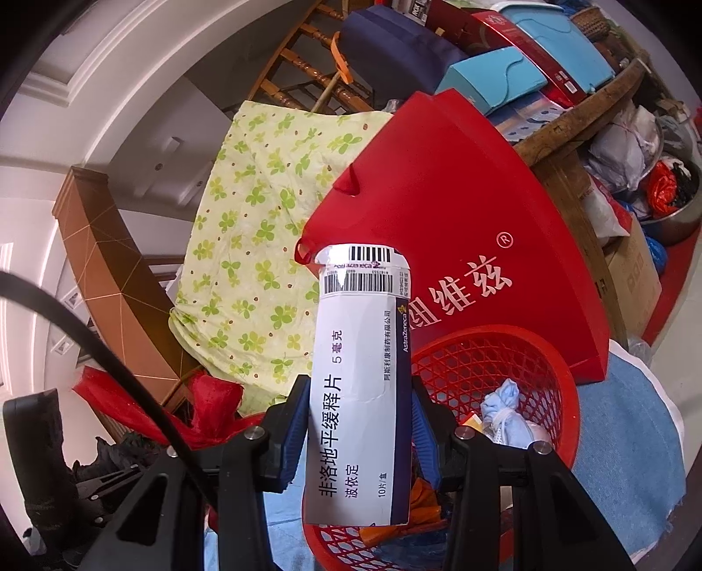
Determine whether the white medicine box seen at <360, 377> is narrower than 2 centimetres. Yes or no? no
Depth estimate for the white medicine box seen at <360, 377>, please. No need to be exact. 10 centimetres
